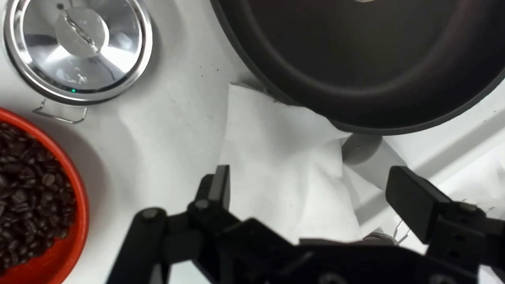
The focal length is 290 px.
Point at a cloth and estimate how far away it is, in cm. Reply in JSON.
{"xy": [300, 209], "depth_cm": 29.3}
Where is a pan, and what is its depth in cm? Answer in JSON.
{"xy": [388, 63], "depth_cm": 29.3}
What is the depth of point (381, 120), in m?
0.261
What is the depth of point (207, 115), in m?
0.279
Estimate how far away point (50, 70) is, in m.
0.231
